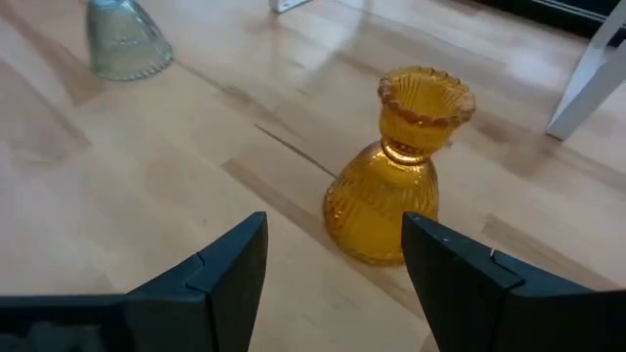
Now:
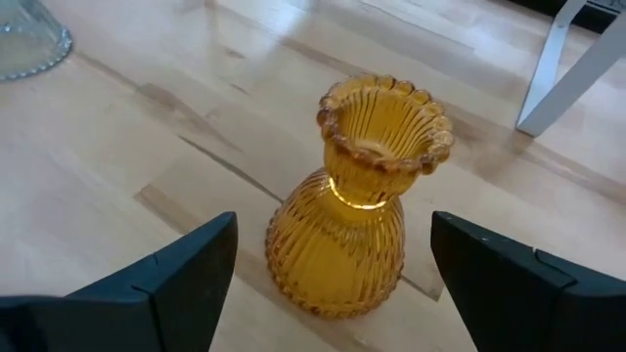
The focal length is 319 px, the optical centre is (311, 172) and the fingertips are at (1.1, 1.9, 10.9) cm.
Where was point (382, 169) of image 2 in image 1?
[422, 122]
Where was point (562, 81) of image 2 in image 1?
[583, 91]
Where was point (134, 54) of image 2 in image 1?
[218, 63]
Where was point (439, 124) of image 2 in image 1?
[465, 98]
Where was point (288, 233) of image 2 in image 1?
[344, 192]
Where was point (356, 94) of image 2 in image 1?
[405, 78]
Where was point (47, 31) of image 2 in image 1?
[155, 46]
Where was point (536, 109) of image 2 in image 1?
[561, 115]
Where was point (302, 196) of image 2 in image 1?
[355, 166]
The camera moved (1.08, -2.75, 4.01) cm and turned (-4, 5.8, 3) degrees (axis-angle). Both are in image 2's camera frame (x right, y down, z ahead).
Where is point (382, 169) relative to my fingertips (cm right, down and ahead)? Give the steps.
Same point in image 1: (422, 122)
Lens distortion: small
Corrected for the turn = (422, 122) rotated by (4, -5.8, -3) degrees = (385, 96)
Parallax in y = 96 − 169 = -73 px
Pixels from centre = 96 − 172 = -76 px
Depth = (focal length × move down − pixels from centre × move ahead) ÷ parallax = (319 × (-2.75) − (-76) × 4.01) ÷ (-73) = (-877.25 − (-304.76)) ÷ (-73) = -572.49 ÷ (-73) = 7.8 cm
Right of the camera = (x − centre x) × depth ÷ focal length = (382 − 311) × 7.8 ÷ 319 = 1.7 cm
Down from the camera = (y − centre y) × depth ÷ focal length = (169 − 172) × 7.8 ÷ 319 = -0.1 cm
From the fingertips = (right, down, depth) − fingertips = (1.7, -0.1, 7.8) − (1.1, 1.9, 10.9) = (0.6, -2.0, -3.1) cm
Is that point where the fingertips would close? no
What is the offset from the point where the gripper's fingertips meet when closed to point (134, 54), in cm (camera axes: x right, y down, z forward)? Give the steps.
Same point in image 1: (218, 63)
Lens distortion: small
Corrected for the turn = (218, 63) rotated by (4, -5.8, -3) degrees = (172, 39)
Parallax in x = 172 − 134 = 38 px
Pixels from centre = 172 − 311 = -139 px
Depth = (focal length × move right − pixels from centre × move ahead) ÷ parallax = (319 × 1.08 − (-139) × 4.01) ÷ 38 = (344.52 − (-557.39)) ÷ 38 = 901.91 ÷ 38 = 23.7 cm
Right of the camera ≈ -13.3 cm
Down from the camera ≈ -8.9 cm
From the fingertips = (right, down, depth) − fingertips = (-13.3, -8.9, 23.7) − (1.1, 1.9, 10.9) = (-14.4, -10.8, 12.8) cm
Is that point where the fingertips would close? no
